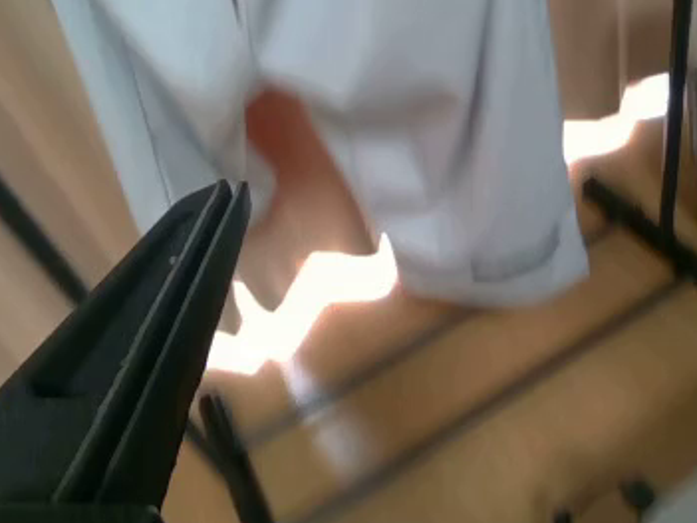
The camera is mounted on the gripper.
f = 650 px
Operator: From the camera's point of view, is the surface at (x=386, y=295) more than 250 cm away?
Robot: No.
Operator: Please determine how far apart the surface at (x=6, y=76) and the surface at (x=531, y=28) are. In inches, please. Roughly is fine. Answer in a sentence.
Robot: The segment joining the surface at (x=6, y=76) and the surface at (x=531, y=28) has a length of 23 in.
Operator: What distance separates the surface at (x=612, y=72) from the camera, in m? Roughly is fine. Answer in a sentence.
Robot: The camera sees the surface at (x=612, y=72) at a depth of 1.07 m.
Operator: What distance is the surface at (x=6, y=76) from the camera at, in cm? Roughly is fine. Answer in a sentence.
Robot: The surface at (x=6, y=76) sits 76 cm from the camera.
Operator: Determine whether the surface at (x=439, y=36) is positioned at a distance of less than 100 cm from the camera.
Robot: Yes.
